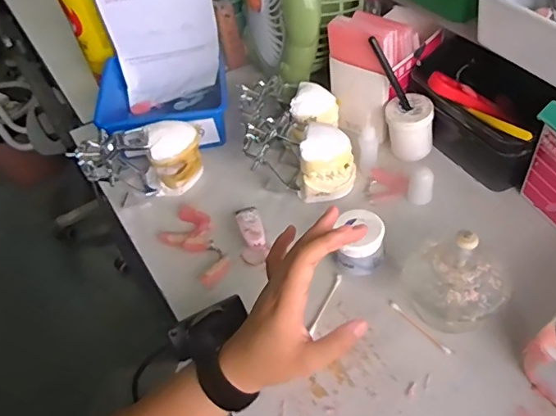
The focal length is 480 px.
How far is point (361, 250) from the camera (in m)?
0.468
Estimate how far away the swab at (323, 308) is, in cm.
48.0
